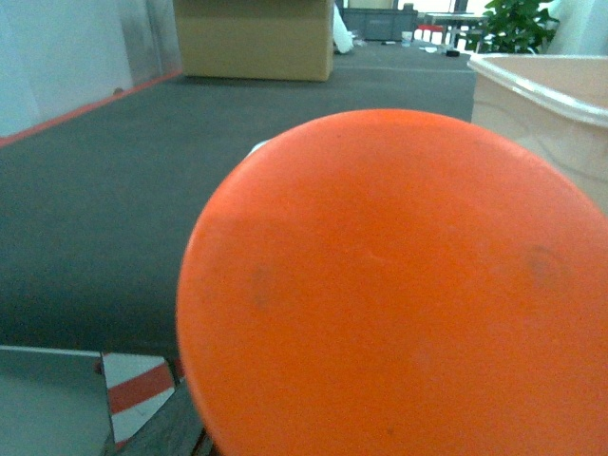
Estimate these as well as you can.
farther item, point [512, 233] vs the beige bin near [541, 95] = beige bin near [541, 95]
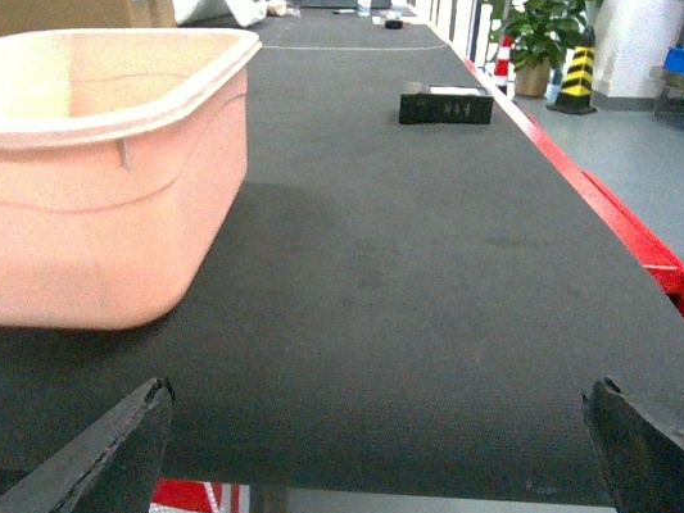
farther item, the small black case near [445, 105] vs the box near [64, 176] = small black case
